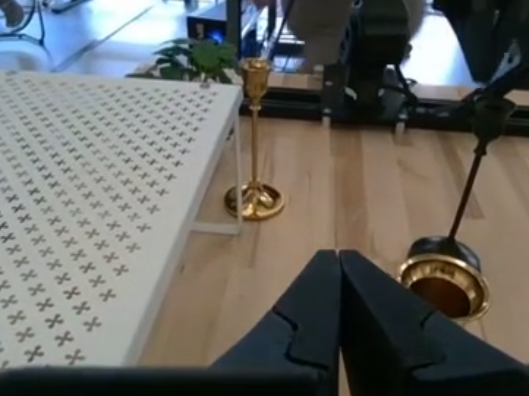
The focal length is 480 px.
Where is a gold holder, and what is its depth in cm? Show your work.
Position in the image: (261, 197)
Endpoints: (254, 59), (254, 220)
Size in pixels = 220 − 59 = 161 px
Actual size ≈ 16.9 cm
Distance from the camera = focal length × actual size / size in pixels = 480 × 16.9 / 161 = 50.4 cm
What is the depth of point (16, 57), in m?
3.154
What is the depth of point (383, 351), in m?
0.070
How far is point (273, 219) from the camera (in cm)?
51.9
